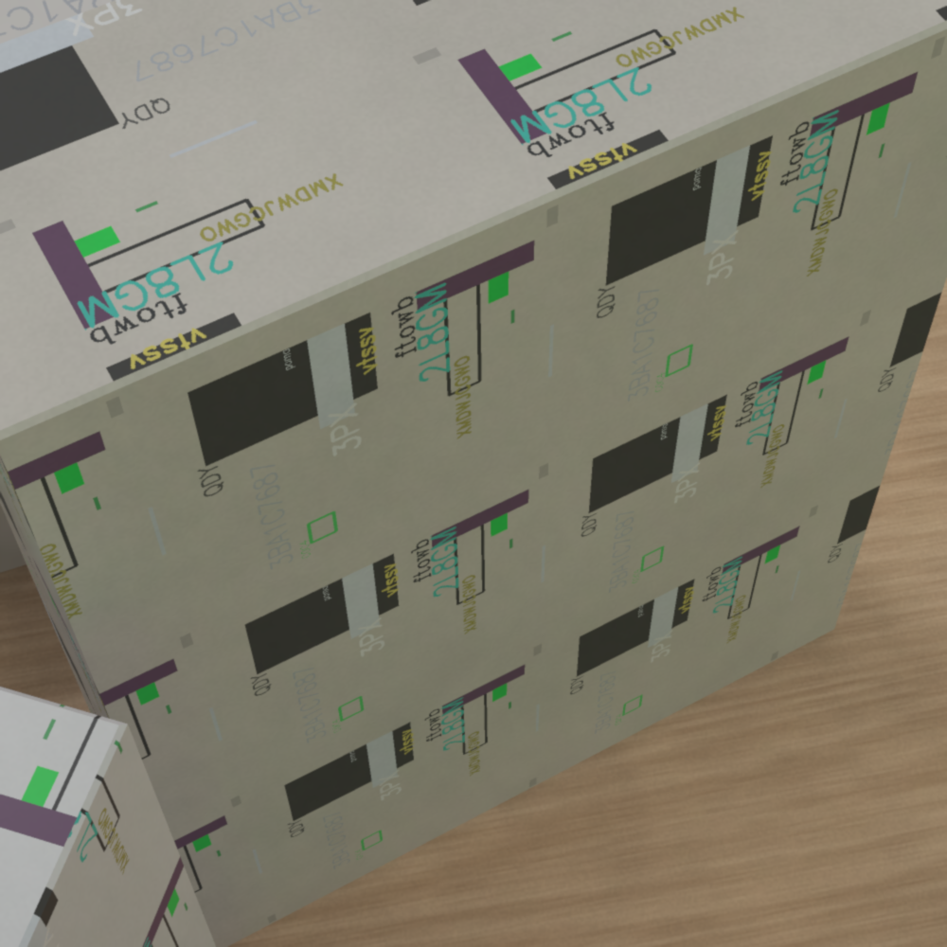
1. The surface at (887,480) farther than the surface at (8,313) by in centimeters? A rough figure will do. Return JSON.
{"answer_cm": 22}
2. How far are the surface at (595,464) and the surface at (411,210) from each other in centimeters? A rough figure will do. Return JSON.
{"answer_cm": 8}
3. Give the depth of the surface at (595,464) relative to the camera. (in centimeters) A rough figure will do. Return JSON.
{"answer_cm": 31}
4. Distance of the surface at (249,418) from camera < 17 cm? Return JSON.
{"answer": false}
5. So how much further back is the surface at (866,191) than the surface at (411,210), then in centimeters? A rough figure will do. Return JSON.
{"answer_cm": 4}
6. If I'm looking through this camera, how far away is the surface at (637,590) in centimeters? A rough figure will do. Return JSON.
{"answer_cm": 36}
